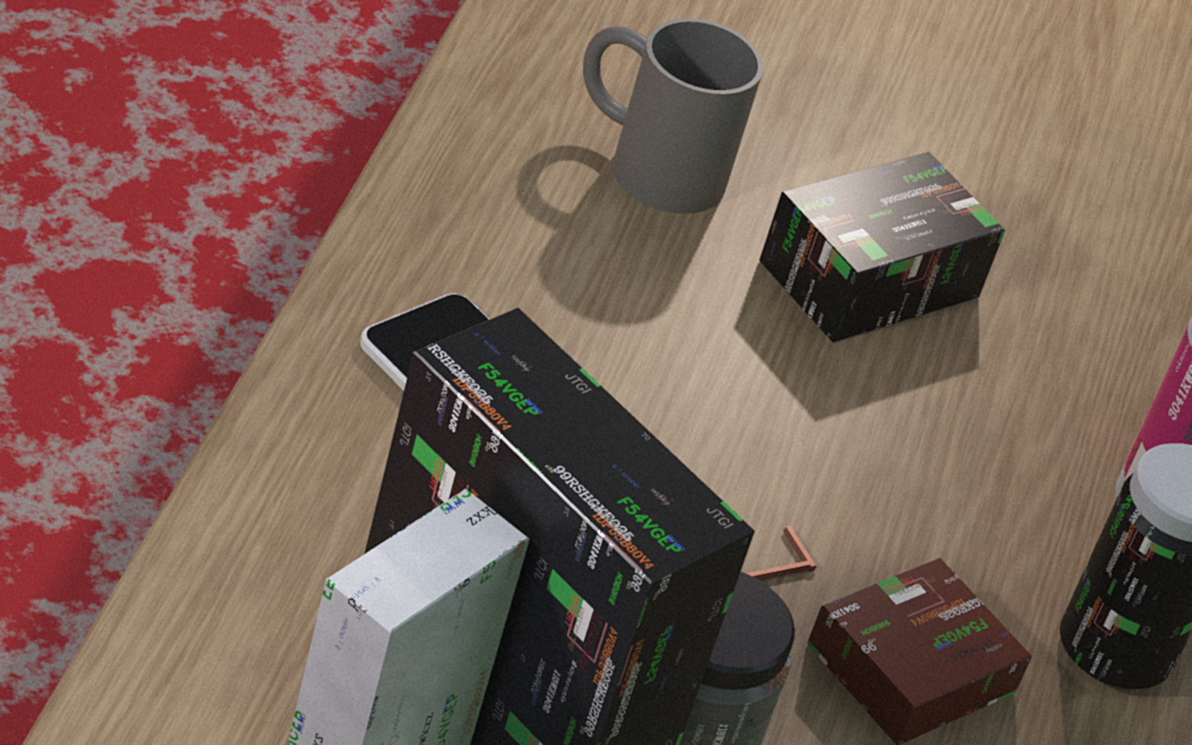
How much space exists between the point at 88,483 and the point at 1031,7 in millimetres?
911

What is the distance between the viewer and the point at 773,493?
1.708 m

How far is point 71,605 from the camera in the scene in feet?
8.238

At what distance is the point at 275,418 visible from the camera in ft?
5.475

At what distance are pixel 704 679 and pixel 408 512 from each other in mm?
151

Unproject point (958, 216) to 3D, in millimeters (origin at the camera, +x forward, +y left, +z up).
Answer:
(1825, -200, 86)

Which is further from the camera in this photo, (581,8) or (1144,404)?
(581,8)

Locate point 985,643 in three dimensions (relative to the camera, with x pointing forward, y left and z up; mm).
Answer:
(1619, -191, -132)

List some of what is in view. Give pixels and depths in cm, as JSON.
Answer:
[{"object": "box", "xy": [880, 246], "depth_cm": 179.1}]

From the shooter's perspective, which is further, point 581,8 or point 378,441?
point 581,8

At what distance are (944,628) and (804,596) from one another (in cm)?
7.7

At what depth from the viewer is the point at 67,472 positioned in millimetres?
2612

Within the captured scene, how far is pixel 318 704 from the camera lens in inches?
55.07

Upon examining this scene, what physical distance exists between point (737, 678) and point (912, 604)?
0.617 ft

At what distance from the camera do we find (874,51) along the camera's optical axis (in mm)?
2013

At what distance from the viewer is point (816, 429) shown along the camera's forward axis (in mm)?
1750

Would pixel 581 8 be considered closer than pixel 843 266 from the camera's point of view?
No

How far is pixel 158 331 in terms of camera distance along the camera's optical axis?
2751 millimetres
